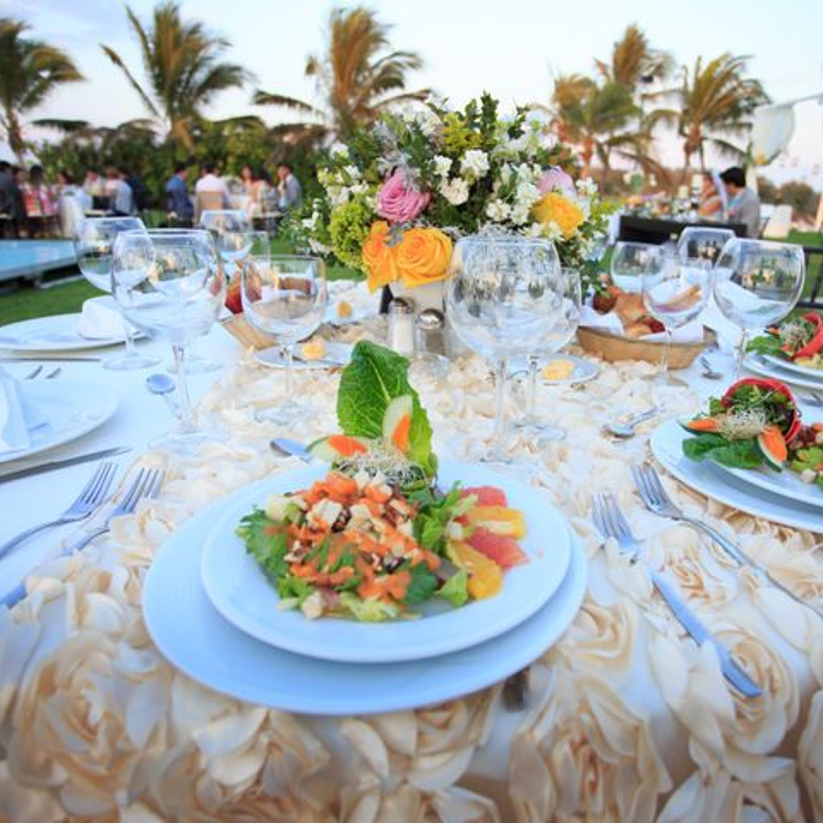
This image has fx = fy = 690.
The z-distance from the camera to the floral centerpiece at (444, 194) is 85.5 cm.
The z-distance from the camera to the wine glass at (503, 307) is 57.8 cm.
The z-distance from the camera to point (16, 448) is 59.7 cm.
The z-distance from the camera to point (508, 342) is 59.3 cm.
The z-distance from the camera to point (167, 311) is 62.1 cm.
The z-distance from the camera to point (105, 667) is 38.1 cm.
